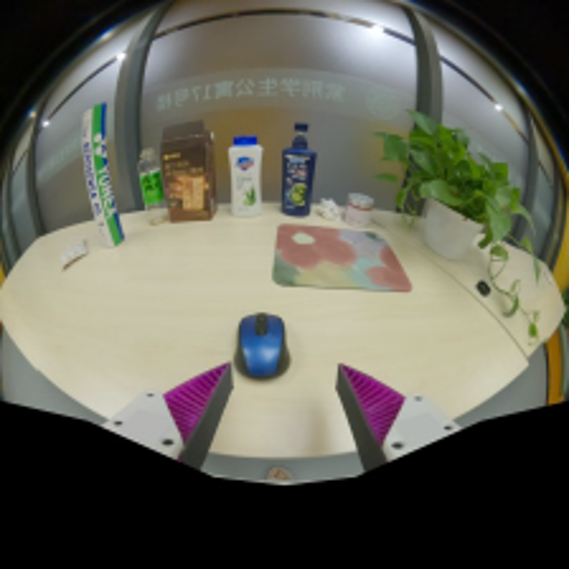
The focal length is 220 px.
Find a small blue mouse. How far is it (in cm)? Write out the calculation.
Pixel: (262, 351)
Edges: (237, 345), (285, 345)
Size in pixels = 285 - 237 = 48 px
Actual size ≈ 5.3 cm
Distance = focal length · actual size / size in pixels = 220 · 5.3 / 48 = 24.3 cm
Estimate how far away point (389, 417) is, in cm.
8.4
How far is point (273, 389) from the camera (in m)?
0.23
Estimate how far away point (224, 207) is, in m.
0.59
